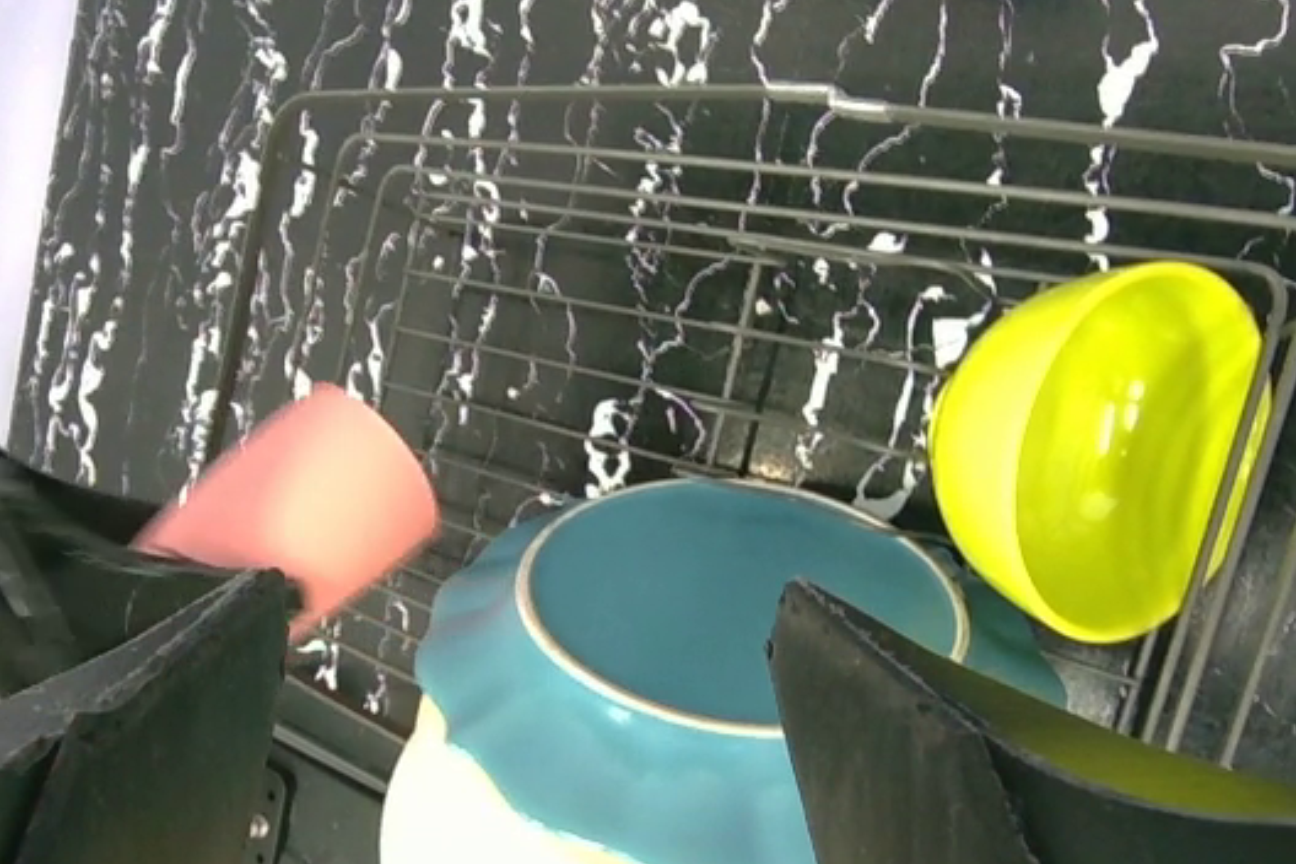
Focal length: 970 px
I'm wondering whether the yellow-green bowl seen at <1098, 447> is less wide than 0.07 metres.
No.
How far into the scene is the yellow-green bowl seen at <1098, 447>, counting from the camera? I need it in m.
0.31 metres or so.
